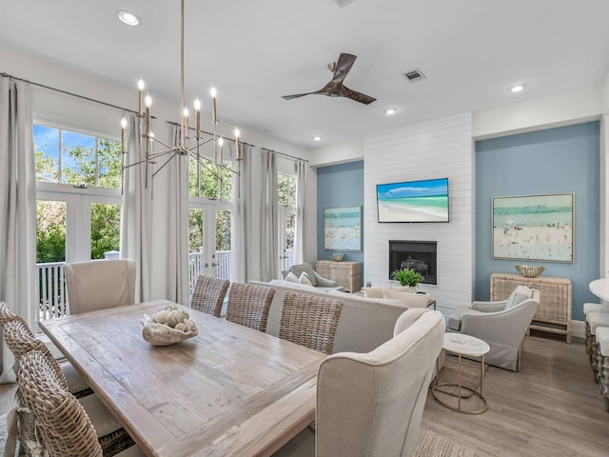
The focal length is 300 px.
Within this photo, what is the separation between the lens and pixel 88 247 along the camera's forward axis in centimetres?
345

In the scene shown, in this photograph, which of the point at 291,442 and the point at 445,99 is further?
the point at 445,99

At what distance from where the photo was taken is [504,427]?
2219 mm

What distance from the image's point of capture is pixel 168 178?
13.4ft

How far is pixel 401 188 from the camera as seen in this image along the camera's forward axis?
5.33 meters

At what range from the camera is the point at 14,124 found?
2.90m

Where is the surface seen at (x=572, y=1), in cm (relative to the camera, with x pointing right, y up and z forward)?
(207, 175, 233)

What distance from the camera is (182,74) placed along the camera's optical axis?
209 centimetres

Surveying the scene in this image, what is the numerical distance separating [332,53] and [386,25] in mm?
589

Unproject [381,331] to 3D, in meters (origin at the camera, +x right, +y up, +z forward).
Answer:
(0.63, -0.85, 2.49)

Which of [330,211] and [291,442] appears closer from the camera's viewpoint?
[291,442]

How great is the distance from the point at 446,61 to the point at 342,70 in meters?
1.18

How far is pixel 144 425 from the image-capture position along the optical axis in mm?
1064

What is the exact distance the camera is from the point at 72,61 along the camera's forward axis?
10.4 ft

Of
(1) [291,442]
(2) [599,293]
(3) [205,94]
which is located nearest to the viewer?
(1) [291,442]

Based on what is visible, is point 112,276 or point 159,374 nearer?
point 159,374

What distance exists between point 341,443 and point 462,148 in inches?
193

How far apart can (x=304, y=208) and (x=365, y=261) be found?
1.69 m

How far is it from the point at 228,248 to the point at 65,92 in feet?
9.47

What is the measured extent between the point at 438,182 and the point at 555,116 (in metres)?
1.64

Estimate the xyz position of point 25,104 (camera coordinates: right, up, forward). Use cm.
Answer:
(-274, 122, 296)

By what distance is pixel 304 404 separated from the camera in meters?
1.20

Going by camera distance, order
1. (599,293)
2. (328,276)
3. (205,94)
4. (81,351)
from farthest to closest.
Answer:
(328,276) → (205,94) → (599,293) → (81,351)
